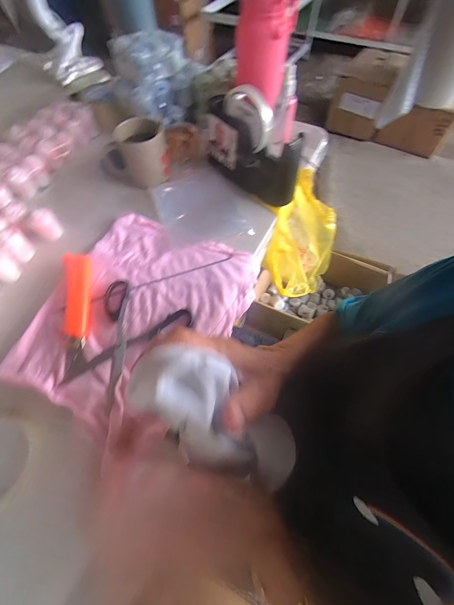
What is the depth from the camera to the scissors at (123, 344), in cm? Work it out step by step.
Edge pixels: (176, 311), (108, 414)
Physical size across the view ≈ 15.3 cm
Apparent size = √((176 - 108)² + (414 - 311)²) = 123 px
Focal length ≈ 270 px
Distance = focal length · physical size / apparent size = 270 · 15.3 / 123 = 33.6 cm
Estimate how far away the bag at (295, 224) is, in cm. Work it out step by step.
Edge pixels: (311, 169), (290, 298)
Physical size across the view ≈ 23.8 cm
Apparent size = √((311 - 290)² + (298 - 169)²) = 131 px
Distance = focal length · physical size / apparent size = 270 · 23.8 / 131 = 49.1 cm
